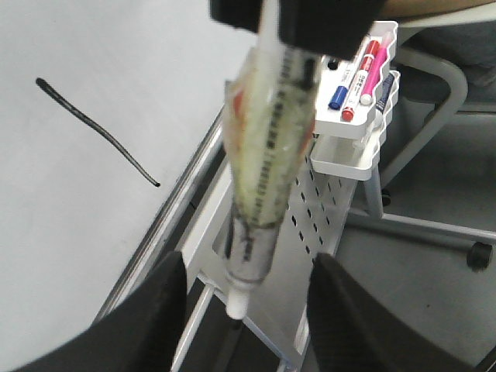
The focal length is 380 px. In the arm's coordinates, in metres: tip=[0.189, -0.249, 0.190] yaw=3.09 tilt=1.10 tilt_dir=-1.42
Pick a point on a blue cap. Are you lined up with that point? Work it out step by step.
Blue cap: at (336, 102)
Where the gripper would land if lowered vertically: (247, 279)
Gap right in the picture ≈ 0.036 m
Gap up in the picture ≈ 0.333 m
Picture right, in the arm's axes = (cos(yaw), sin(yaw)) = (cos(3.09), sin(3.09)) = (-0.999, 0.052)
Picture up, in the arm's axes = (-sin(yaw), cos(yaw)) = (-0.052, -0.999)
Move = gap right × picture right + gap up × picture up = 0.036 × (-0.999, 0.052) + 0.333 × (-0.052, -0.999) = (-0.053, -0.331) m
New position = tip + move = (0.189, -0.249) + (-0.053, -0.331) = (0.136, -0.580) m
Distance to move = √((-0.053)² + (-0.331)²) = 0.335 m
Lined up (within 0.02 m)? 0.335 ≥ 0.02, so no
